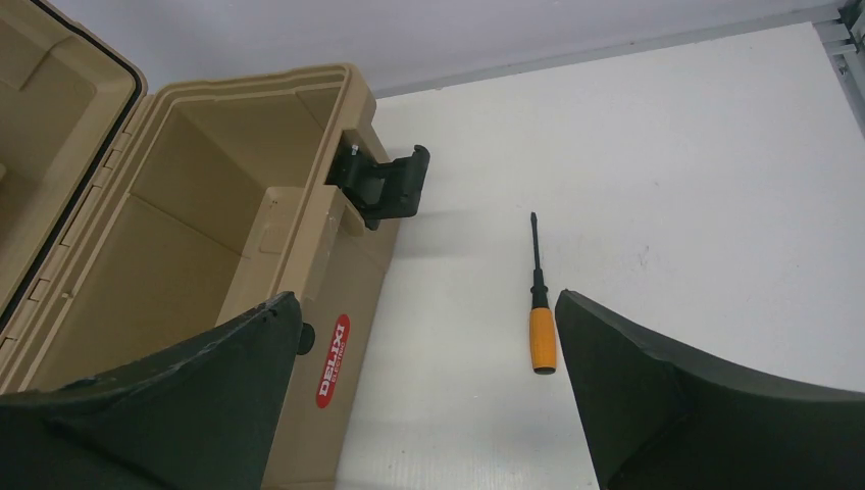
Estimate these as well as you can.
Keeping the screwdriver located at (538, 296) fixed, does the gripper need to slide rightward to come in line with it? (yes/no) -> yes
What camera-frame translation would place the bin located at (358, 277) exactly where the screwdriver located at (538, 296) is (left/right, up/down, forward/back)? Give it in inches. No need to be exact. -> 6 inches right / 1 inch down / 0 inches back
